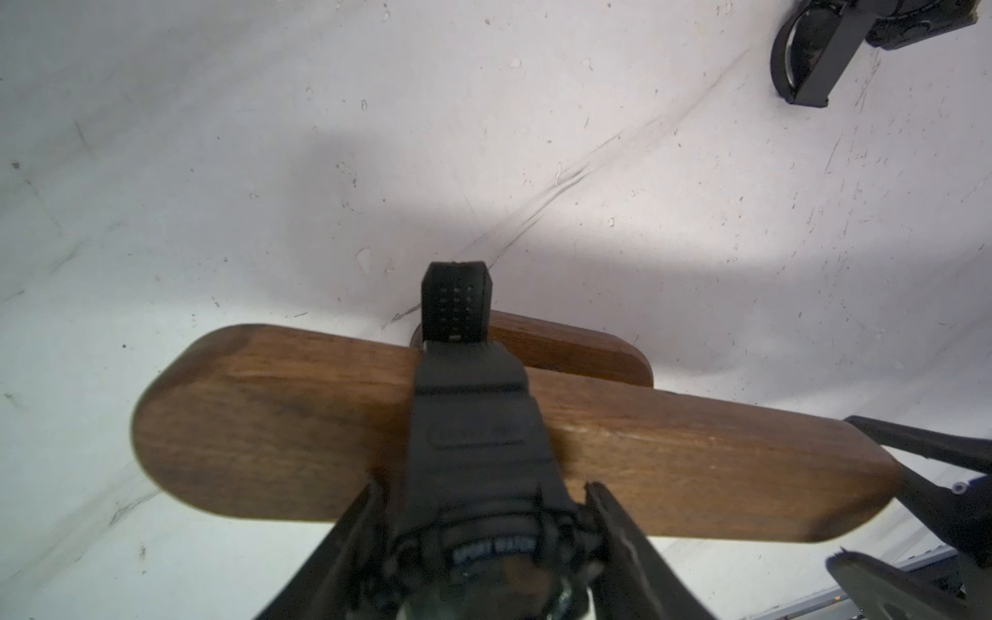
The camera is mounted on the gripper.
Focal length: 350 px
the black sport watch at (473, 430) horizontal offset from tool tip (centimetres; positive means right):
-0.3
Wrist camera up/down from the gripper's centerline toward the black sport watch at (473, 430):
up
